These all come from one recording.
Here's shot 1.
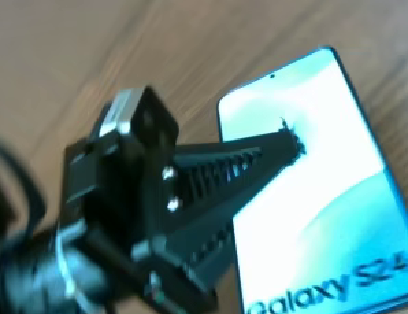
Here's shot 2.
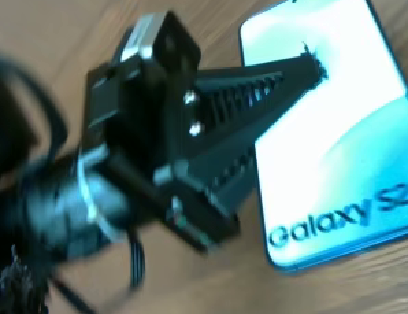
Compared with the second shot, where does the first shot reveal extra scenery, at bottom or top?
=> top
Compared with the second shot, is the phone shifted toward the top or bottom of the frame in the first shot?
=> bottom
